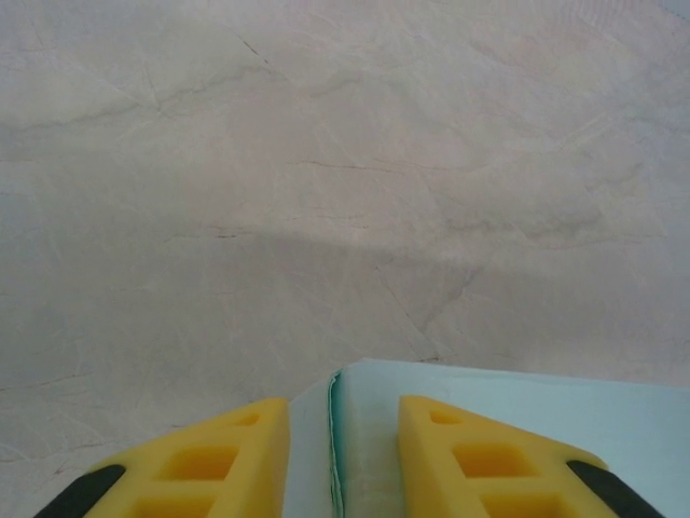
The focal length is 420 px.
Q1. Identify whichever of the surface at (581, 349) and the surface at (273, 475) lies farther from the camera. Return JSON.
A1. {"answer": "surface at (581, 349)"}

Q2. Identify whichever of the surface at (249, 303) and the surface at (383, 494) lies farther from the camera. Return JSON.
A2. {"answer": "surface at (249, 303)"}

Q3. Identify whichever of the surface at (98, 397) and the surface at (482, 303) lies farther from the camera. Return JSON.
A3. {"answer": "surface at (482, 303)"}

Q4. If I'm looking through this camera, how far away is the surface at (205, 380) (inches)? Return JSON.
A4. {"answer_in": 7.0}

